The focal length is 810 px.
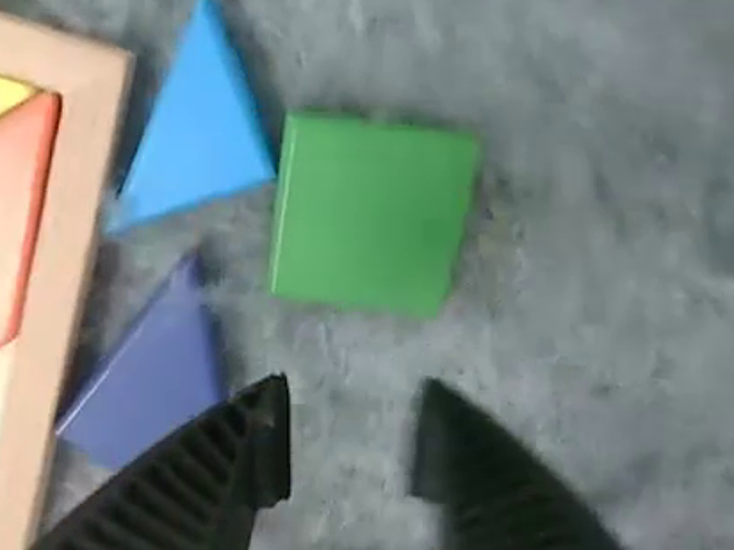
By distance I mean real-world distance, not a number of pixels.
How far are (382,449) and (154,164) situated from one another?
77mm

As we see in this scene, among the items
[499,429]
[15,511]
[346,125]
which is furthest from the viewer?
[15,511]

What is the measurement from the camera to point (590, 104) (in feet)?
0.499

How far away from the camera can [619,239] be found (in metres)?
0.161

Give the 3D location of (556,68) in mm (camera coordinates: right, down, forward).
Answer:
(35, -38, 150)

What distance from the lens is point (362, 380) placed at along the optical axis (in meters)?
0.169

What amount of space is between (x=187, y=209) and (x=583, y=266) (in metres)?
0.079

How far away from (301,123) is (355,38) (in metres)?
0.019

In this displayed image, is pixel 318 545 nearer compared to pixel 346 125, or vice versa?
pixel 346 125

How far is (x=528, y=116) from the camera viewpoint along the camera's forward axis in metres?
0.153

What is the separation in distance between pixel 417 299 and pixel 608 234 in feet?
0.131

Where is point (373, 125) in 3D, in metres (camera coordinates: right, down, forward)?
(0.001, -0.027, 0.144)

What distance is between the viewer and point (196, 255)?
15.6 centimetres

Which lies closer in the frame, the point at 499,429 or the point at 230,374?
the point at 499,429

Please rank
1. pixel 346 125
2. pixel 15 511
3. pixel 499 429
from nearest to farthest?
pixel 499 429, pixel 346 125, pixel 15 511

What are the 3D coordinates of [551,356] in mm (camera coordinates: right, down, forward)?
(38, 17, 169)

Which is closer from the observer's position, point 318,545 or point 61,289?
point 61,289

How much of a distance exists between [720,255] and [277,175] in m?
0.088

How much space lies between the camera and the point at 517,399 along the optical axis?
6.77 inches

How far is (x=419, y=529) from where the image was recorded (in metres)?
0.181

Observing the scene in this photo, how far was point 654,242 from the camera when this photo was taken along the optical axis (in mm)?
161

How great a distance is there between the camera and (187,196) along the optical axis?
0.481ft

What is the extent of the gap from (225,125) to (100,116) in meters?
0.022
